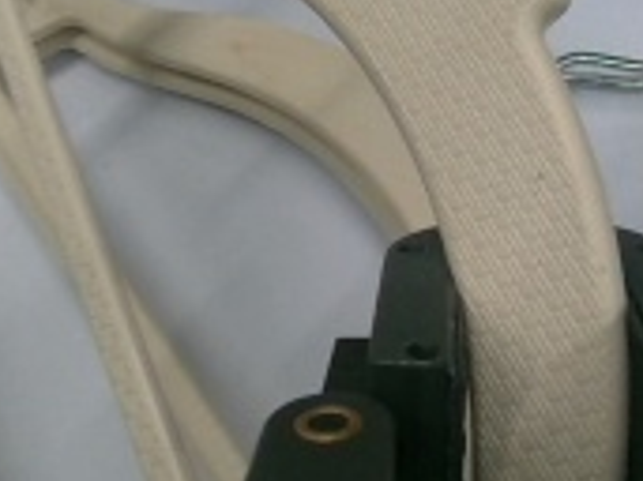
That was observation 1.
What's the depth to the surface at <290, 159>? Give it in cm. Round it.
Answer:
17 centimeters.
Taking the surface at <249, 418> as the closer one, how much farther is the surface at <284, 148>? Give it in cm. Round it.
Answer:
2 centimeters.
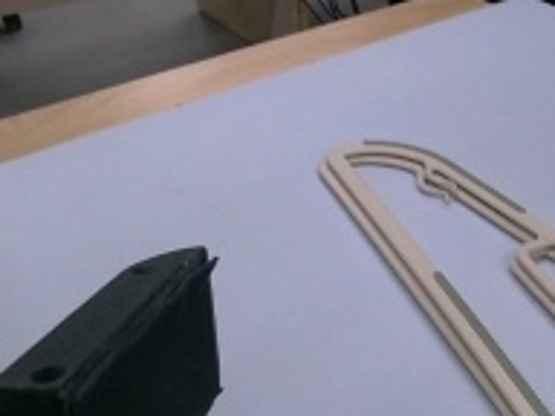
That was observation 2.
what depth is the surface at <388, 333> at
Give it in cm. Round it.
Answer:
30 centimeters.
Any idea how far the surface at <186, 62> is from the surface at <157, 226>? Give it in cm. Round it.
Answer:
159 centimeters.
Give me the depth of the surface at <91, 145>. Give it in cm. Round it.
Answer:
45 centimeters.
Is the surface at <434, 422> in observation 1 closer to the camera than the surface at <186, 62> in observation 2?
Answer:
Yes.
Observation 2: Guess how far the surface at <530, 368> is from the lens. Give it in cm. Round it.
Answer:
27 centimeters.
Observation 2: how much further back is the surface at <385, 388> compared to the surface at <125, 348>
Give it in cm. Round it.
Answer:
20 centimeters.
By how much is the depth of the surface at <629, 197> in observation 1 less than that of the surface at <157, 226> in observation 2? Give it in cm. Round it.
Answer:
22 centimeters.
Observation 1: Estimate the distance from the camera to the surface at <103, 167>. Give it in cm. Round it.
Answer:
18 centimeters.
